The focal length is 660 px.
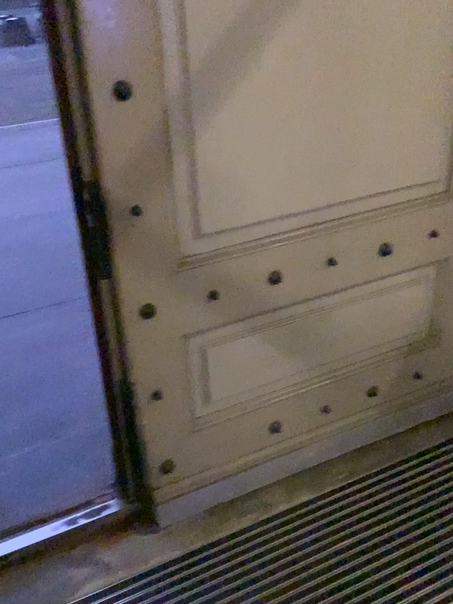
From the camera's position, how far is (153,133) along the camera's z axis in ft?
4.84

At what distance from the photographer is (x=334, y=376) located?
2.06 metres

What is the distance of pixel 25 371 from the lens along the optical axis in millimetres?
2661

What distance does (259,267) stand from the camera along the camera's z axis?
175 cm

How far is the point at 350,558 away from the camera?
1812mm

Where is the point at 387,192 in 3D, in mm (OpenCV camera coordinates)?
(452, -306, 1866)

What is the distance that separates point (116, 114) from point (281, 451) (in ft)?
3.79

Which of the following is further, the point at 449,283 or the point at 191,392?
the point at 449,283

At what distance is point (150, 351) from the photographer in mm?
1699

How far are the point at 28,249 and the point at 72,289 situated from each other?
67 centimetres

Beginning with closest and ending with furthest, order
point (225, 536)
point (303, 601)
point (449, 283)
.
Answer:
1. point (303, 601)
2. point (225, 536)
3. point (449, 283)

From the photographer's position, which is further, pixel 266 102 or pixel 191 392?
pixel 191 392

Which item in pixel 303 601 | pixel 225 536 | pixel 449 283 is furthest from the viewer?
pixel 449 283

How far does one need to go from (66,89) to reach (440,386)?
1.58 meters

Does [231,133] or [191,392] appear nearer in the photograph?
[231,133]

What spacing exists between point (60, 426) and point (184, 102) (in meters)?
1.31

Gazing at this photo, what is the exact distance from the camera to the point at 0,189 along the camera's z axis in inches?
192

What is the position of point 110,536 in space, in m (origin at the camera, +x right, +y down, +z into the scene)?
(-0.34, 0.68, 1.91)

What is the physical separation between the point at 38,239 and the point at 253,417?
8.02 feet

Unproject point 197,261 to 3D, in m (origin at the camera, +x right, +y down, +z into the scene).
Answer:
(-0.07, -0.10, 1.66)

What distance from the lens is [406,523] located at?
1.91 meters

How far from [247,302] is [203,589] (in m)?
0.77

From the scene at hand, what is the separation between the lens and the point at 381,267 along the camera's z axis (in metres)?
1.96
